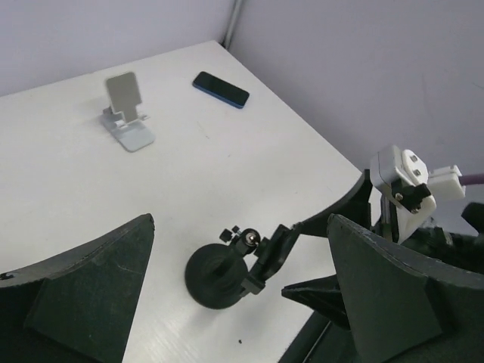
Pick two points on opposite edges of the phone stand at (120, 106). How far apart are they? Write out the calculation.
Physical span: about 14.3 cm
Edge pixels: (111, 77), (135, 150)
Apparent span = sqrt((135 - 111)^2 + (150 - 77)^2) = 77 px
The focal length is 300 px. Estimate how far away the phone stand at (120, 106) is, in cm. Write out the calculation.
Distance = focal length * physical span / apparent span = 300 * 14.3 / 77 = 55.7 cm
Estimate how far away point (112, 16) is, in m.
0.62
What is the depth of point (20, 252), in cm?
43.9
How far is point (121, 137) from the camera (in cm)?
60.1
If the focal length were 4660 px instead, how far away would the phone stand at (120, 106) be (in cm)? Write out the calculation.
Distance = focal length * physical span / apparent span = 4660 * 14.3 / 77 = 865.4 cm
